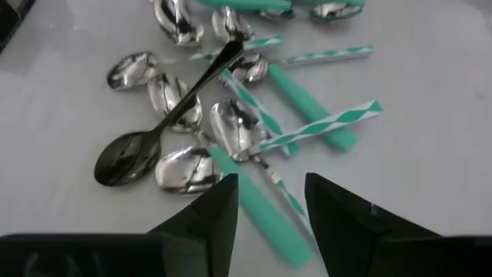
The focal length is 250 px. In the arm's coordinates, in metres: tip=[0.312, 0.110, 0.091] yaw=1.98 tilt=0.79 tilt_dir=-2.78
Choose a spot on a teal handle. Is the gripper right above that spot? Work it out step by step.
Teal handle: pixel (265, 211)
Going straight down, the gripper lands at: (256, 210)
Error right in the image ≈ 0.007 m
Error up in the image ≈ -0.001 m
Image right, in the arm's axes = (cos(yaw), sin(yaw)) = (cos(1.98), sin(1.98)) = (-0.398, 0.917)
Image up, in the arm's axes = (-sin(yaw), cos(yaw)) = (-0.917, -0.398)
Move = error right × image right + error up × image up = 0.007 × (-0.398, 0.917) + (-0.001) × (-0.917, -0.398) = (-0.002, 0.007) m
Goal = tip + move = (0.312, 0.110) + (-0.002, 0.007) = (0.310, 0.117) m
Length of the move = √((-0.002)² + 0.007²) = 0.007 m
Lined up (within 0.02 m)? 0.007 < 0.02, so yes
